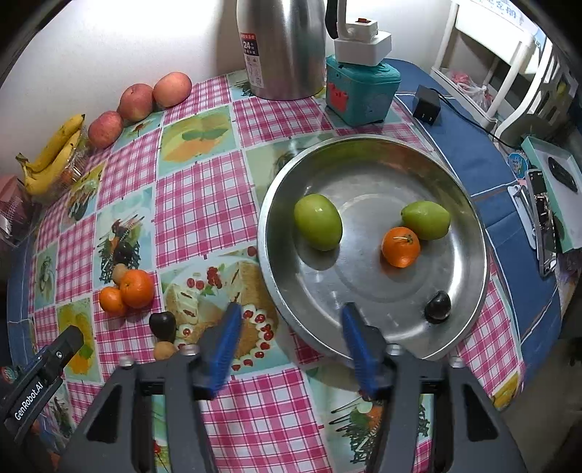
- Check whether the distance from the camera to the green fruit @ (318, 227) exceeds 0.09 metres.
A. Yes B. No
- A
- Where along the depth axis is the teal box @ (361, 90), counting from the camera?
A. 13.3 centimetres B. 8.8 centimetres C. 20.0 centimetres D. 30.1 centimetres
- C
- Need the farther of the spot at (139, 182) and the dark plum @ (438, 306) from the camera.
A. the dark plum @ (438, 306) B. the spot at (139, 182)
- B
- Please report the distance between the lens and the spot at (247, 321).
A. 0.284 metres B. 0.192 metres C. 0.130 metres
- B
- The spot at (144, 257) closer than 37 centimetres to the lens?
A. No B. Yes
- B
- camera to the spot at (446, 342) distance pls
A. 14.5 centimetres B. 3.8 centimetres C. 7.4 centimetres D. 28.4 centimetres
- A
